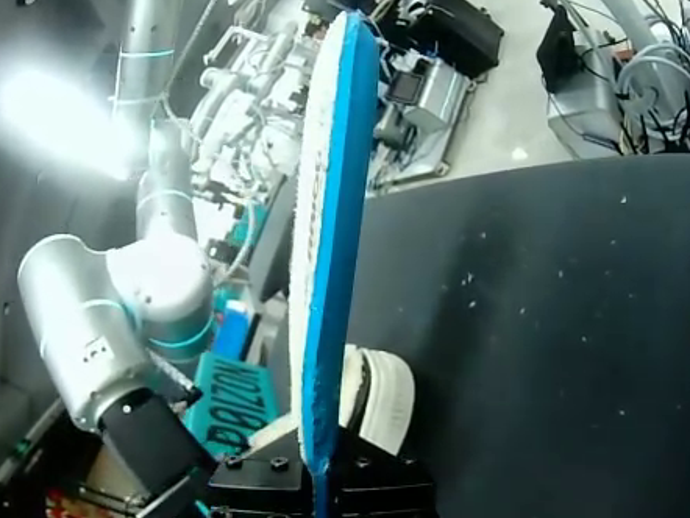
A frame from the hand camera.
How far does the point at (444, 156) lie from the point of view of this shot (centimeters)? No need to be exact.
181 cm, roughly.
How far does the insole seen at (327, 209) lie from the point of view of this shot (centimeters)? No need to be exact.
7 cm, roughly.
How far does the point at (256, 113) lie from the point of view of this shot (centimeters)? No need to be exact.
193 cm, roughly.
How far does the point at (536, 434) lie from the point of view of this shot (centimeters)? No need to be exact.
14 cm, roughly.
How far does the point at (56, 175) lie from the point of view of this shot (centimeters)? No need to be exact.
251 cm, roughly.
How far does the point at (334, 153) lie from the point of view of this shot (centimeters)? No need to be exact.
6 cm, roughly.
